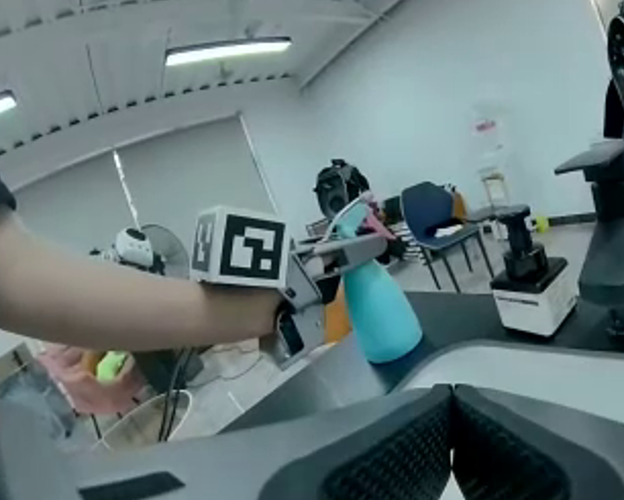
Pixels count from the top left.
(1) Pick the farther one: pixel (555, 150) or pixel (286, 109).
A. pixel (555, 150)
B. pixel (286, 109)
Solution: B
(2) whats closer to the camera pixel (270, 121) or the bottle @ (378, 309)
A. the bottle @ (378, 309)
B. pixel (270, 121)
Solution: A
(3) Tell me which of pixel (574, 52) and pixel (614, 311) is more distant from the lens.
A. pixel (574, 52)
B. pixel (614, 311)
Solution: A
